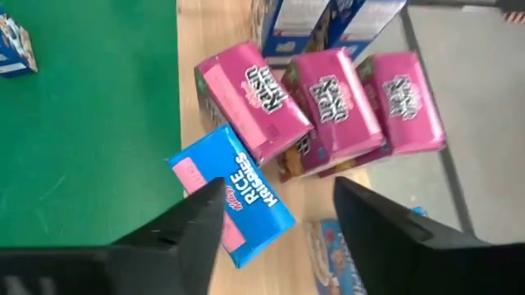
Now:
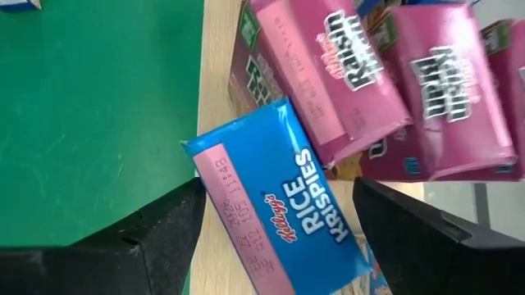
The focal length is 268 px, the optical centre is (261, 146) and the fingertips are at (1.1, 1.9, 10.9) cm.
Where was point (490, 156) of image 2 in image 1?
[367, 141]
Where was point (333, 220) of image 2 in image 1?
[265, 193]
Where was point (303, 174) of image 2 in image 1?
[242, 168]
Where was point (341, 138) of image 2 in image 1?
[265, 143]
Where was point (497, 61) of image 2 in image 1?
[373, 80]
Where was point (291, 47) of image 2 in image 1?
[226, 93]
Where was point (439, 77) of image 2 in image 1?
[326, 96]
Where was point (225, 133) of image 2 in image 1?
[191, 150]
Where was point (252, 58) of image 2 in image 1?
[208, 100]
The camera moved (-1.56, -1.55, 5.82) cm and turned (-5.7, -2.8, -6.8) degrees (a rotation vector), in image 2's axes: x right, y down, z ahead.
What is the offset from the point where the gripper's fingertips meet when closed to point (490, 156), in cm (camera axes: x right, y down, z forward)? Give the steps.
Same point in image 1: (367, 141)
Lens distortion: small
Corrected for the turn = (367, 141) rotated by (5.7, 2.8, 6.8) degrees = (384, 128)
Shift in x = 384 − 490 = -106 px
Pixels from centre = 384 − 261 = 123 px
Depth = (focal length × move right − pixels from centre × move ahead) / shift = (268 × (-1.56) − 123 × 5.82) / (-106) = (-418.08 − 715.86) / (-106) = -1133.94 / (-106) = 10.7 cm
Right of the camera ≈ 9.3 cm
Down from the camera ≈ 0.4 cm
Offset = (right, down, depth) − fingertips = (9.3, 0.4, 10.7) − (1.1, 1.9, 10.9) = (8.2, -1.5, -0.2) cm
If I closed now, would that point be between the fingertips? no
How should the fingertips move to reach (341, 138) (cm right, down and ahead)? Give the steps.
Same point in image 1: (265, 143)
Lens distortion: small
Corrected for the turn = (265, 143) rotated by (5.7, 2.8, 6.8) degrees = (280, 118)
Shift in x = 280 − 341 = -61 px
Pixels from centre = 280 − 261 = 19 px
Depth = (focal length × move right − pixels from centre × move ahead) / shift = (268 × (-1.56) − 19 × 5.82) / (-61) = (-418.08 − 110.58) / (-61) = -528.66 / (-61) = 8.7 cm
Right of the camera = (x − centre x) × depth / focal length = (341 − 261) × 8.7 / 268 = 2.6 cm
Down from the camera = (y − centre y) × depth / focal length = (138 − 146) × 8.7 / 268 = -0.3 cm
Offset = (right, down, depth) − fingertips = (2.6, -0.3, 8.7) − (1.1, 1.9, 10.9) = (1.5, -2.2, -2.2) cm
If I closed now, would that point be between the fingertips? no
